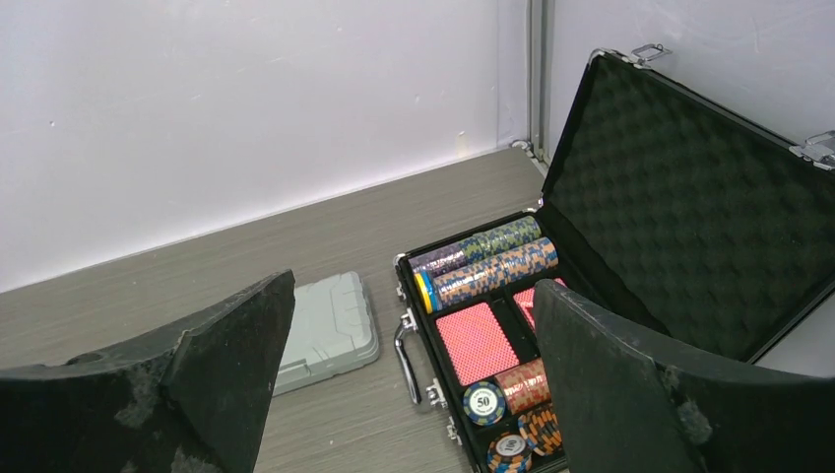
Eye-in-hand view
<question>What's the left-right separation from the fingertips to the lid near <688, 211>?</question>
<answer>Right 24.3 centimeters</answer>
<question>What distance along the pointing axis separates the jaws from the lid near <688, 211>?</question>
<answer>Approximately 17.8 centimeters</answer>
